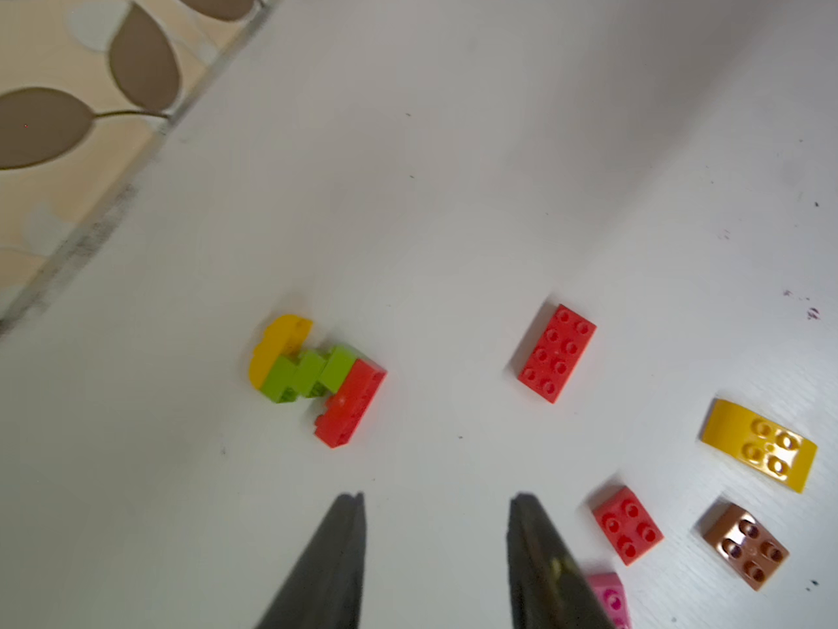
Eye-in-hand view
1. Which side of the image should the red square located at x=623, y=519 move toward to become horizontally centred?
left
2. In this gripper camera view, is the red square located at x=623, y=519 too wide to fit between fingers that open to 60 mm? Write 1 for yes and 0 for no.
0
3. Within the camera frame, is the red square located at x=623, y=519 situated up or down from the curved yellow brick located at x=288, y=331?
down
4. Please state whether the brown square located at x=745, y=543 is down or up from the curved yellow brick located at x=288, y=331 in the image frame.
down
